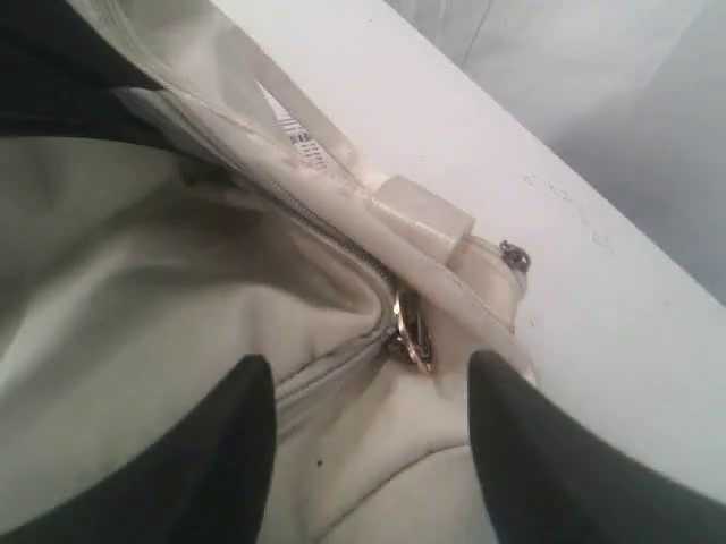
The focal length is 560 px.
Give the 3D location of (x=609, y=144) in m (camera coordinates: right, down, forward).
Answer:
(0.222, -0.092, 0.504)

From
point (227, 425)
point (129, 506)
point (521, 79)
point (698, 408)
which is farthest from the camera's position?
point (521, 79)

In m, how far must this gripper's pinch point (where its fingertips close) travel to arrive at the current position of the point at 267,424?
0.022

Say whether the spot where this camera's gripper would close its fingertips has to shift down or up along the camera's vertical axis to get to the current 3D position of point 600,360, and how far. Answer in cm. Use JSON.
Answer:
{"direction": "down", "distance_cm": 4.6}

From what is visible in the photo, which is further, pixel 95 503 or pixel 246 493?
pixel 246 493

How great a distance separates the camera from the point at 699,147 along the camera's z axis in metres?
0.443

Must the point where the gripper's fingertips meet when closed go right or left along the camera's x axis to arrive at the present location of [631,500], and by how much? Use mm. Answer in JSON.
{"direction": "right", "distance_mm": 29}

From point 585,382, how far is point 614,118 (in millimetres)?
238

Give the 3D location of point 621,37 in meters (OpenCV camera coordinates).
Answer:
(0.205, -0.167, 0.448)

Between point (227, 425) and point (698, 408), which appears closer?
point (227, 425)

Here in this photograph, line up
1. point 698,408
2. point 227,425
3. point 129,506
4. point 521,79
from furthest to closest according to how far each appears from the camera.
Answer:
1. point 521,79
2. point 698,408
3. point 227,425
4. point 129,506

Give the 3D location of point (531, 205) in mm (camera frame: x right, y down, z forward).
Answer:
(136, -34, 451)

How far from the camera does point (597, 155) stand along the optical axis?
520 millimetres

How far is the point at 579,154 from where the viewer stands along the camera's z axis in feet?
1.756

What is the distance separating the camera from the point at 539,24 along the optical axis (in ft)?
1.650

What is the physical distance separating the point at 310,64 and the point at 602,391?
347mm

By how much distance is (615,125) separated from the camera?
490mm

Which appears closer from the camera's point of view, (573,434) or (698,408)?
(573,434)

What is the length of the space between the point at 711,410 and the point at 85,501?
431 mm

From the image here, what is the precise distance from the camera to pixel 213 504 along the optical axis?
79 mm

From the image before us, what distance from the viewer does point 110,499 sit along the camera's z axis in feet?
0.232

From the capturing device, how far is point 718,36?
391 mm

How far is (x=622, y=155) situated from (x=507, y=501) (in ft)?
1.546

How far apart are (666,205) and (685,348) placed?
13.9cm

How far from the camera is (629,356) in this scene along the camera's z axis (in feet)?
1.314

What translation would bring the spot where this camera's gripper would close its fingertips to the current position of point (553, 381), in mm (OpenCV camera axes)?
(128, 57, 262)
